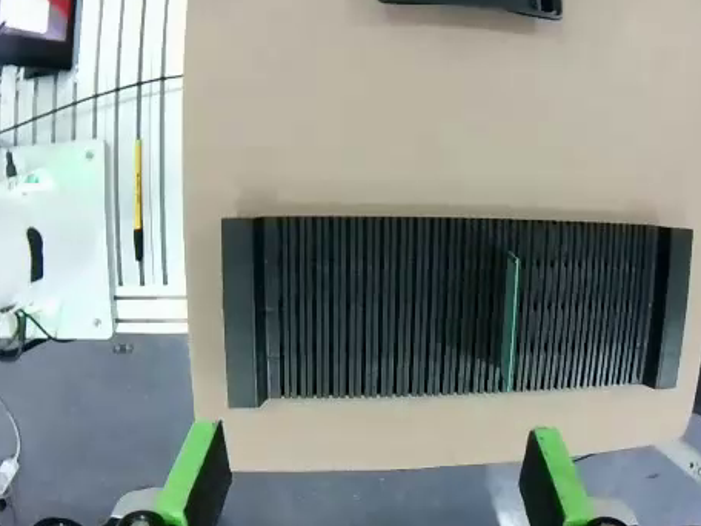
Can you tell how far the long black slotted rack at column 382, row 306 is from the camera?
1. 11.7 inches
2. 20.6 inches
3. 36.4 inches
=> 2
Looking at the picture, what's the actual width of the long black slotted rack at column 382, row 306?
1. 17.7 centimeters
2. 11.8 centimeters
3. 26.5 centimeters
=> 1
